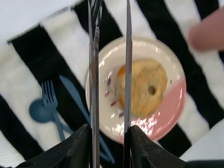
### Should the hand be moved left or right to match up with the bagel at column 147, row 87?
right

### Along the approach direction, how far must the gripper still advance to reach the bagel at column 147, row 87? Give it in cm.
approx. 16.1 centimetres

### Lateral shift needed to align the end effector with the plate at column 172, row 109? Give it in cm.
11.8 centimetres to the right

### What's the along-axis gap between the gripper tips and the plate at column 172, row 109? Give it in cm.
approx. 16.6 centimetres

